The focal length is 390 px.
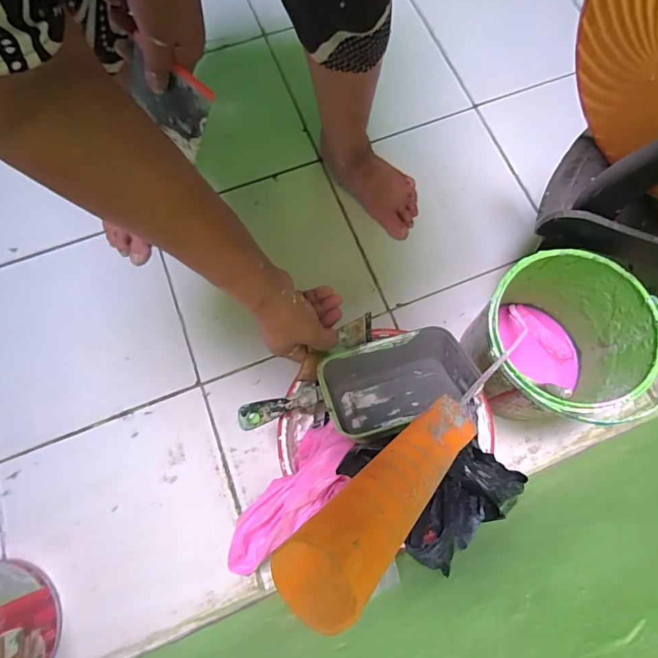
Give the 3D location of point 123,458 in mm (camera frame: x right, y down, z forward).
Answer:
(-294, 190, 592)

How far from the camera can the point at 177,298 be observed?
2.165ft

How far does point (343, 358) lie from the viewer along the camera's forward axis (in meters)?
0.496

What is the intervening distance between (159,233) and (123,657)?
0.550 m

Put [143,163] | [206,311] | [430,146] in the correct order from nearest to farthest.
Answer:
[143,163], [206,311], [430,146]

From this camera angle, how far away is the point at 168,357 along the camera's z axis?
0.634 meters

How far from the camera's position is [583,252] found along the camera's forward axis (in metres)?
0.419

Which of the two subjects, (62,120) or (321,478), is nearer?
(62,120)

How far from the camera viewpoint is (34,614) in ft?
1.637

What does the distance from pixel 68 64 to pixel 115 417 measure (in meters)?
0.485

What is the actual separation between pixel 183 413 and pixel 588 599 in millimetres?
537

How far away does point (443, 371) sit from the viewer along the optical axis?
487 mm

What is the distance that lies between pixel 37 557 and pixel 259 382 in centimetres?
37.0

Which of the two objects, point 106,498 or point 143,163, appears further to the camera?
point 106,498

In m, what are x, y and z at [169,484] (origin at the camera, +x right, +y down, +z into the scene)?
(-0.223, 0.223, 0.572)

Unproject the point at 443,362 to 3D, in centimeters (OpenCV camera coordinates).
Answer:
(15.1, 4.4, 49.4)

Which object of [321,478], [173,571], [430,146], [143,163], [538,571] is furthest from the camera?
[430,146]

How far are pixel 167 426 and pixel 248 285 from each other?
1.108 feet

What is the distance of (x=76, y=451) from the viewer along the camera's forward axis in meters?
0.606

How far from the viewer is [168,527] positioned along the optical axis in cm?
56.0

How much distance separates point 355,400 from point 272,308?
0.168 metres

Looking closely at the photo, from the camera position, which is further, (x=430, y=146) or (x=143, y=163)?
(x=430, y=146)

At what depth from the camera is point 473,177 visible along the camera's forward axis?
2.322ft
